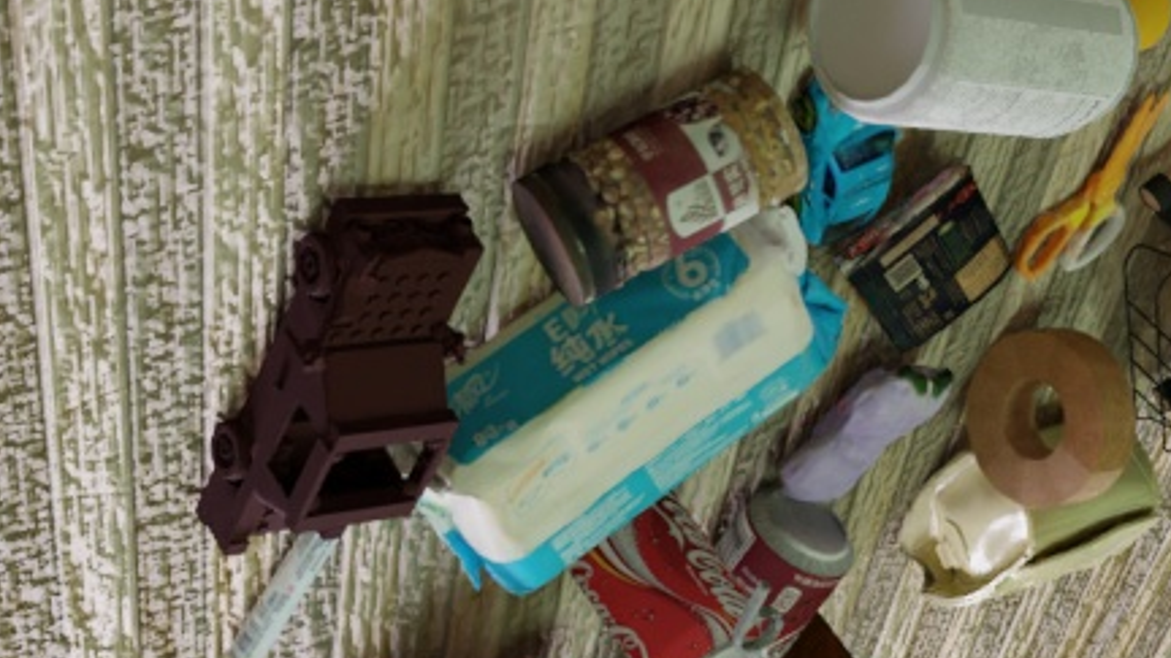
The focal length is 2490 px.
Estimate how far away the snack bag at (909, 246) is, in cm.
116.8
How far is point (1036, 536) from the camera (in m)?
1.375
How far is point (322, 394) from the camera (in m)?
0.931
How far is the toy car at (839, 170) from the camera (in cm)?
106.6
